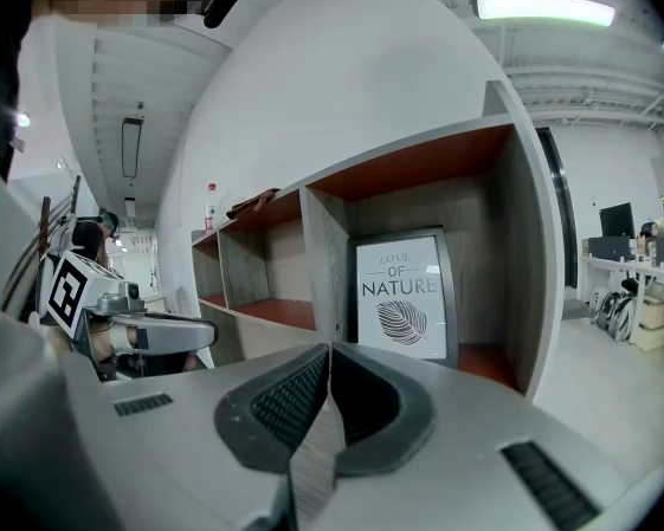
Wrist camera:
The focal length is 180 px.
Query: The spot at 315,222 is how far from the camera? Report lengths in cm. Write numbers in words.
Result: twenty-four centimetres
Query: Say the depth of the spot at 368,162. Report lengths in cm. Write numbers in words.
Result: eighteen centimetres
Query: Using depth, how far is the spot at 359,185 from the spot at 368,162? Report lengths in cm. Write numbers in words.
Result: seven centimetres
